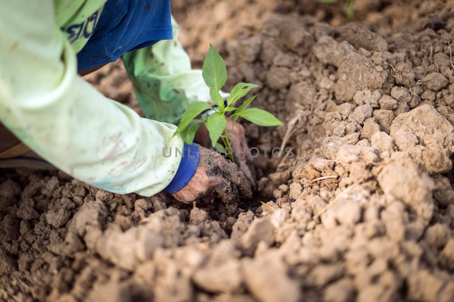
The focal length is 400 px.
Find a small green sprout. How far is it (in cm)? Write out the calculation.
Pixel: (219, 116)
Edge pixels: (212, 46), (220, 151)
Apparent span = sqrt((220 - 212)^2 + (151 - 46)^2) = 105 px
Actual span: about 14.3 cm
Distance = focal length * actual span / apparent span = 400 * 14.3 / 105 = 54.5 cm
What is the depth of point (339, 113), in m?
0.63
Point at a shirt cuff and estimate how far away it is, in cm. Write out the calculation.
Pixel: (185, 168)
Edge pixels: (172, 193), (197, 144)
Apparent span = sqrt((197 - 172)^2 + (193 - 144)^2) = 55 px
Actual span: about 7.4 cm
Distance = focal length * actual span / apparent span = 400 * 7.4 / 55 = 53.8 cm
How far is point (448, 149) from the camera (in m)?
0.53
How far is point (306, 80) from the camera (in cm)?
70.2
